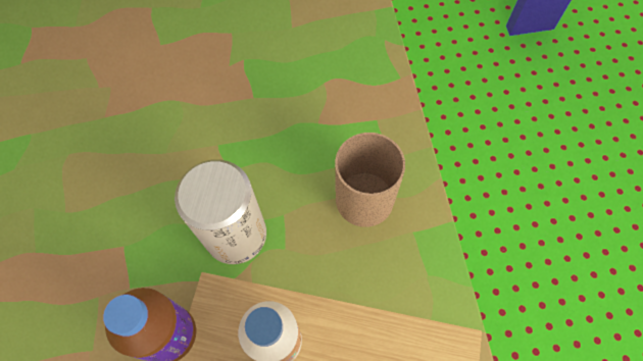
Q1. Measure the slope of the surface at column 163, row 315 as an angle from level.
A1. 57 deg

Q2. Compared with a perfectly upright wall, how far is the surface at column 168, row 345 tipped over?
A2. 0 deg

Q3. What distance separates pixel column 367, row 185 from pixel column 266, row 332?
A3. 22 cm

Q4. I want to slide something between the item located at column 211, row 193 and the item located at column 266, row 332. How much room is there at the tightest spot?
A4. 6 cm

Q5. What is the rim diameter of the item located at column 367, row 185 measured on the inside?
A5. 6 cm

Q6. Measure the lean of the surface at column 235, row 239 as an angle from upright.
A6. 0 deg

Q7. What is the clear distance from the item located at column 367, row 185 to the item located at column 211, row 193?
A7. 8 cm

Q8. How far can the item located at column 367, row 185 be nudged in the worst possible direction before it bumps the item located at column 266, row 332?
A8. 12 cm

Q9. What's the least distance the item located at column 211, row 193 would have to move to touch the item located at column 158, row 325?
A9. 6 cm

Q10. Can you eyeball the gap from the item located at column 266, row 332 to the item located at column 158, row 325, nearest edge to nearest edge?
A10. 5 cm

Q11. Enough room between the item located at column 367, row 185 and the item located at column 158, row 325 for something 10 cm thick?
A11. Yep

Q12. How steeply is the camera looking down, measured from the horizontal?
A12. 66 deg

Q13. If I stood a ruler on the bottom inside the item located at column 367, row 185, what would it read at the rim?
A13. 9 cm

